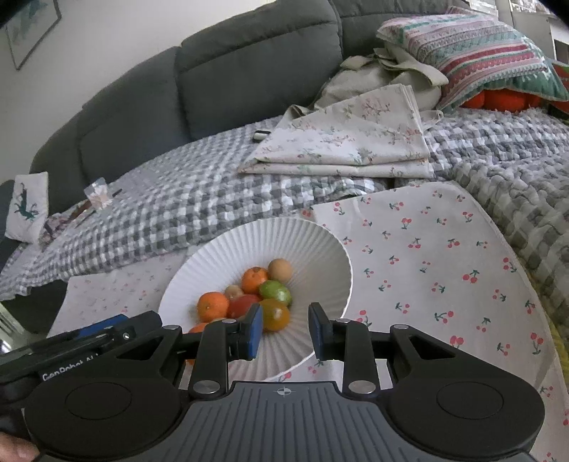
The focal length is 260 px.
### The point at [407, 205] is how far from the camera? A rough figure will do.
12 in

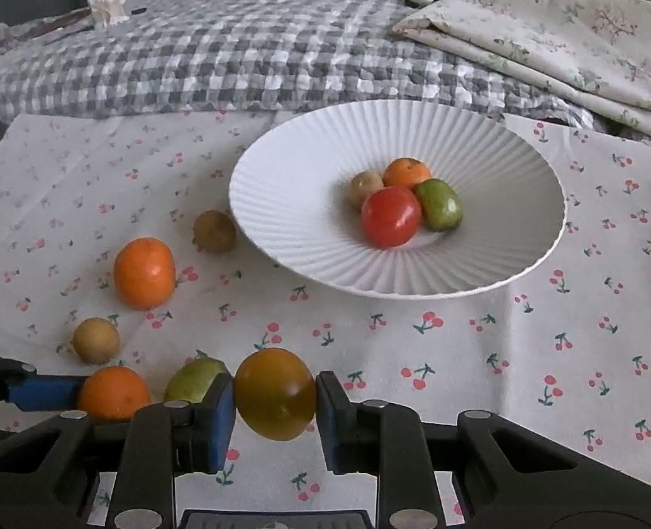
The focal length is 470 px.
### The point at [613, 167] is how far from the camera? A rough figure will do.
13 in

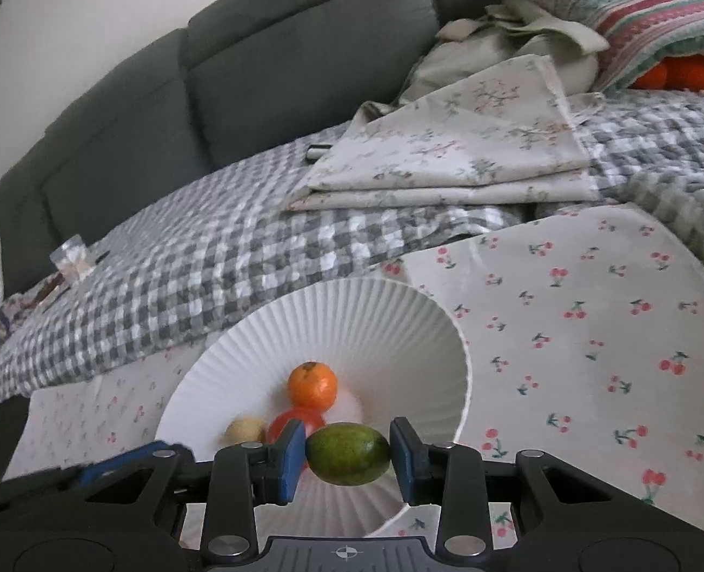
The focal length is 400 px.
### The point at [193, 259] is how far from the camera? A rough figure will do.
17 in

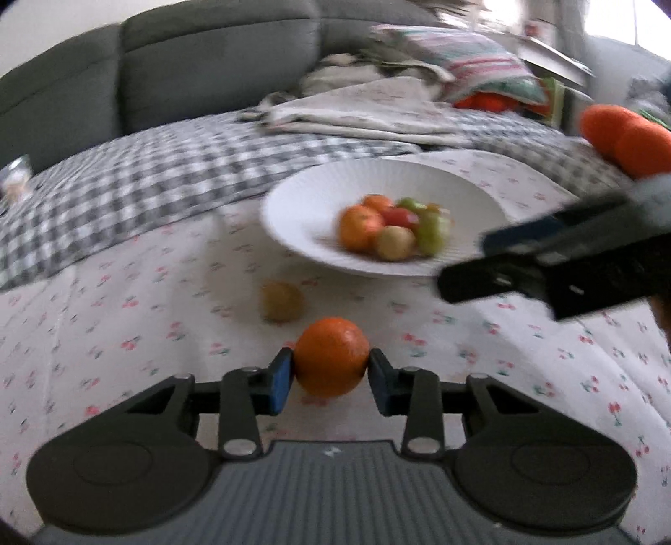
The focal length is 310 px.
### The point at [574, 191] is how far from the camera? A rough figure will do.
13 in

